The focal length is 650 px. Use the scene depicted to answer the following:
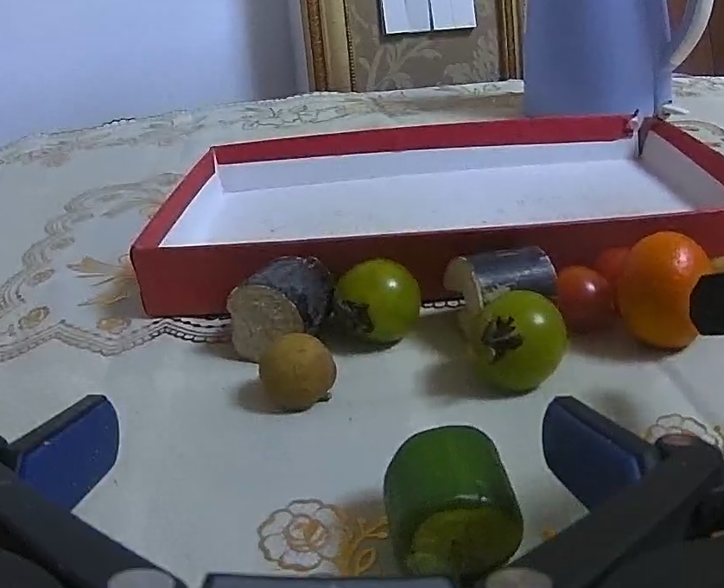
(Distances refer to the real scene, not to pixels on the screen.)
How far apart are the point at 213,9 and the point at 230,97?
15.3 cm

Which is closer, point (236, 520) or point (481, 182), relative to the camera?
point (236, 520)

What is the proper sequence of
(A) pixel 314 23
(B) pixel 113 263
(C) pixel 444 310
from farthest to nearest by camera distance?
(A) pixel 314 23 → (B) pixel 113 263 → (C) pixel 444 310

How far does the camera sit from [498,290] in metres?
0.231

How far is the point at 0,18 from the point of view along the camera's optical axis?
860 mm

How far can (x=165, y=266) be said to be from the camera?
27.1cm

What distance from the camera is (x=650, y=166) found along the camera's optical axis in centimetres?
41.3

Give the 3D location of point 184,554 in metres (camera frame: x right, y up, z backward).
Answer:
(-0.047, -0.071, -0.160)

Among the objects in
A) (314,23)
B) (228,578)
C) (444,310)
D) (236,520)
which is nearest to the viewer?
(228,578)

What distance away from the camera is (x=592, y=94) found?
0.526 m

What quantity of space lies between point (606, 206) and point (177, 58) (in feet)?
2.766

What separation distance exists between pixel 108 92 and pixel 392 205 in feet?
2.561

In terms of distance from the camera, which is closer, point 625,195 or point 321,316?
point 321,316

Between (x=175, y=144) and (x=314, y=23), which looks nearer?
(x=175, y=144)

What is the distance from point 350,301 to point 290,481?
79 mm

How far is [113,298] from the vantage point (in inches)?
11.87

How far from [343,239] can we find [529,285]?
79 millimetres

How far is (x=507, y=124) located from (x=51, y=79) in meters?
0.822

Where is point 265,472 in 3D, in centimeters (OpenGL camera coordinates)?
(-2.9, -5.4, -18.9)

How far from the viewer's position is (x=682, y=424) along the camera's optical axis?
7.41 inches

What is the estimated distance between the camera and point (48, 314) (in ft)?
0.947

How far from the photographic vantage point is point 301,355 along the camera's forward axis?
21.1 cm

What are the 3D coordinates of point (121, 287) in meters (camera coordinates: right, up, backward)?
(-0.122, 0.002, -0.311)
